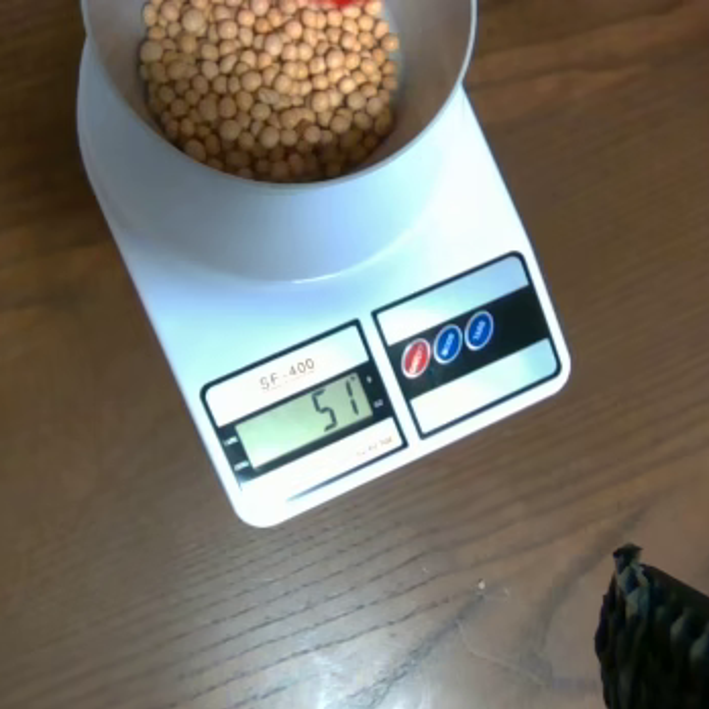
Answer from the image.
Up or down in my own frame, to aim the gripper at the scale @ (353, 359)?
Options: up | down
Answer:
down
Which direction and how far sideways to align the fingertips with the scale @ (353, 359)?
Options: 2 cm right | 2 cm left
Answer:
2 cm right
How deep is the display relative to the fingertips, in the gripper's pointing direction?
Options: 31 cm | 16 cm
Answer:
16 cm
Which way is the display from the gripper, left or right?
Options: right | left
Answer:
right
